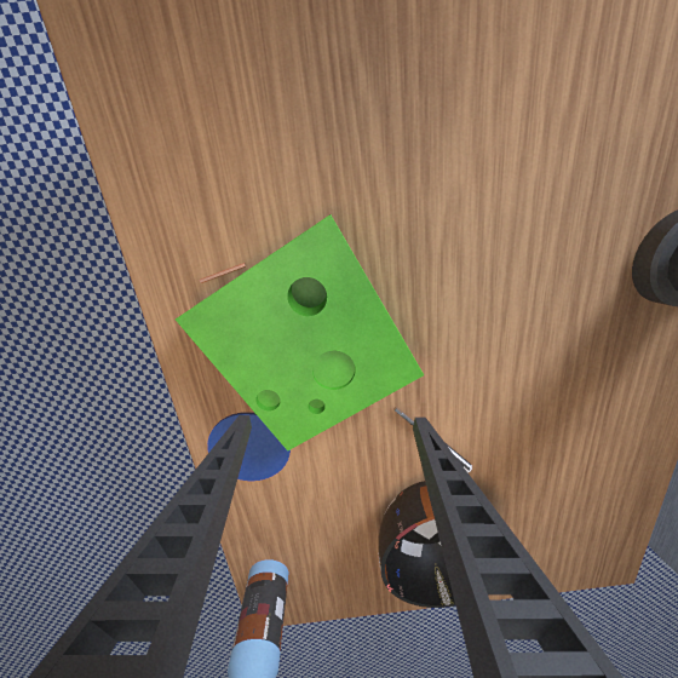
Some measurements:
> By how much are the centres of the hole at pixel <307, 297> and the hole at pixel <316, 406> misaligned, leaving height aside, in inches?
3.9
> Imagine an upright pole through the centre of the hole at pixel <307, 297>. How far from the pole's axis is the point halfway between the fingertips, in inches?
1.0
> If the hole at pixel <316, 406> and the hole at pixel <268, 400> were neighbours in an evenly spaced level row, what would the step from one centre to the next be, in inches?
1.7
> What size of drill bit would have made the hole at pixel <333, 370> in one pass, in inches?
1.4
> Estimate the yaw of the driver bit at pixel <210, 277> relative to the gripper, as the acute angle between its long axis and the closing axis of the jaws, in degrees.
20
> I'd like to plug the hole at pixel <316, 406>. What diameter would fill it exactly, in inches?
0.6
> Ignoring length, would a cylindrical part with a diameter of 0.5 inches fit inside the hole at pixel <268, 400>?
yes
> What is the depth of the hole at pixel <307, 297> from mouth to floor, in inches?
1.2
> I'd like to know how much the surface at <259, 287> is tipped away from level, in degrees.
0
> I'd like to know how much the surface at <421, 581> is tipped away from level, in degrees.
81
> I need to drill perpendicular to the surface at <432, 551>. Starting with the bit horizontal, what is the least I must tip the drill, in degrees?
34
